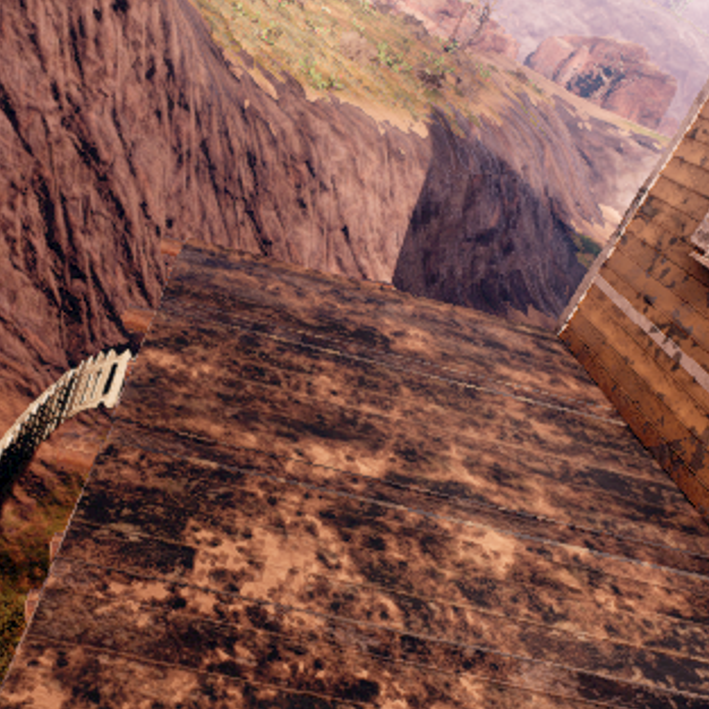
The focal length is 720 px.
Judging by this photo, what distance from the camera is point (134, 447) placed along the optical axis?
172 inches

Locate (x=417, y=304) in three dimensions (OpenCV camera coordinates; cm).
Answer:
(66, -57, 817)

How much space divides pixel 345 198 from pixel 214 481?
539 inches

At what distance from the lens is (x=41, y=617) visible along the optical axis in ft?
10.2

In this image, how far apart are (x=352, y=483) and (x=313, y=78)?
14800mm

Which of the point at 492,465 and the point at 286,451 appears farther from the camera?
the point at 492,465

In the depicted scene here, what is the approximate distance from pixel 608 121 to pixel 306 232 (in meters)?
41.1

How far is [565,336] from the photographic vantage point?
859cm

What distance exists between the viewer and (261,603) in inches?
144

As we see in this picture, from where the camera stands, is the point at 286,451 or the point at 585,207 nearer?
the point at 286,451

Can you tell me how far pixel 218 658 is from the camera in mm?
3279

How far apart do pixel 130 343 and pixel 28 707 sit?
389 inches

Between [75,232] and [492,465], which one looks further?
[75,232]

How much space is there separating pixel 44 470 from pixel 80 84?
6.59 meters

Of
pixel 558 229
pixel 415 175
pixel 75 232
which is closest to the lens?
pixel 75 232

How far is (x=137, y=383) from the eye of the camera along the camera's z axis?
16.2ft

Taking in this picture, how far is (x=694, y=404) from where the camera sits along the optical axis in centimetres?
641

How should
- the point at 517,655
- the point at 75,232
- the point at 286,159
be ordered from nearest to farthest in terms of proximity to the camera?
the point at 517,655
the point at 75,232
the point at 286,159

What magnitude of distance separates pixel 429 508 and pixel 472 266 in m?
18.9

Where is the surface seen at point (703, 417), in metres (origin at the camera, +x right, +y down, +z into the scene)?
(2.75, 0.48, 6.27)

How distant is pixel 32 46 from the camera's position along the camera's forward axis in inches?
433

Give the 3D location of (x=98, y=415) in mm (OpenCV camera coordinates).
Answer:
(-3865, 904, 10538)

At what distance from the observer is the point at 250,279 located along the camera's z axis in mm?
7301
